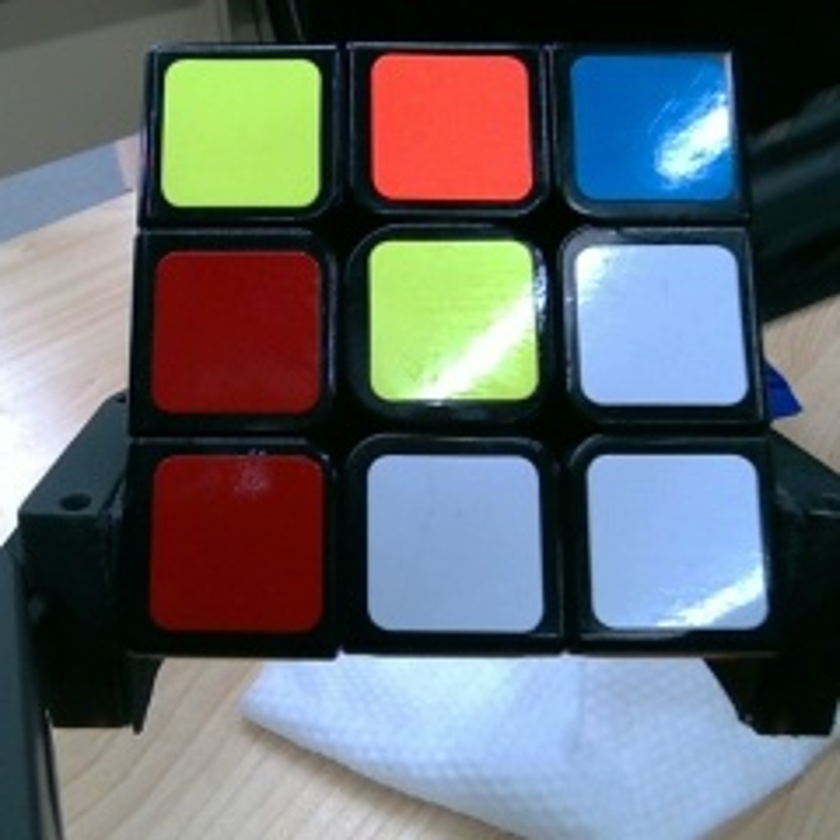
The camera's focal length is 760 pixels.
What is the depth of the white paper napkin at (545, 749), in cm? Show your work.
Actual size ≈ 12.6 cm
Opposite edges: (316, 749), (820, 749)
Size in the image = 820 - 316 = 504 px
Distance = focal length * actual size / size in the image = 760 * 12.6 / 504 = 19.0 cm
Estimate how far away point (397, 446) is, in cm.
7.1
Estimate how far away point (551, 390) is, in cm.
7.1
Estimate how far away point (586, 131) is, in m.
0.072
